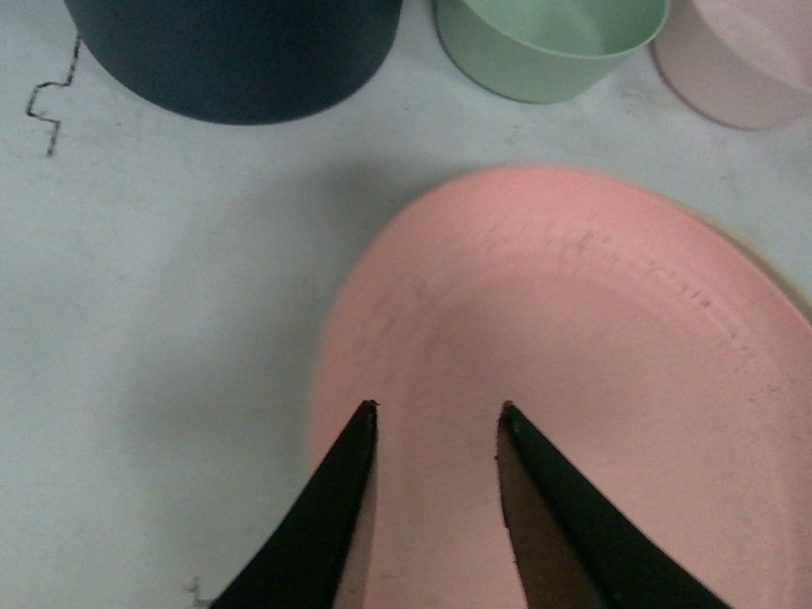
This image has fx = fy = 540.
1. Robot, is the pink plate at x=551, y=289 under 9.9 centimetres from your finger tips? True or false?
false
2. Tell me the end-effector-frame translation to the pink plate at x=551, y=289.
6.7 centimetres right, then 4.8 centimetres down, then 12.7 centimetres forward
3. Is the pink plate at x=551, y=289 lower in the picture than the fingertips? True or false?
false
